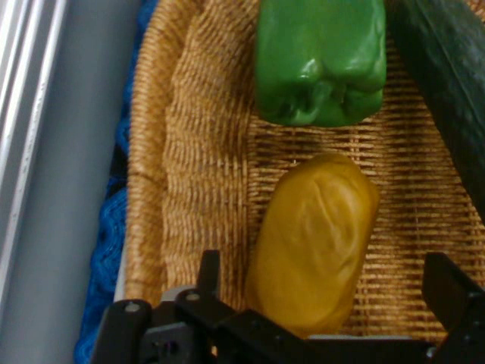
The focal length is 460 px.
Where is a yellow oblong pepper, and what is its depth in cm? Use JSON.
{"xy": [315, 243], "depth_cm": 19.8}
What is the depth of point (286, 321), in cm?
19.2
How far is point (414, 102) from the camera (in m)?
0.260
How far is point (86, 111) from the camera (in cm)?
51.8
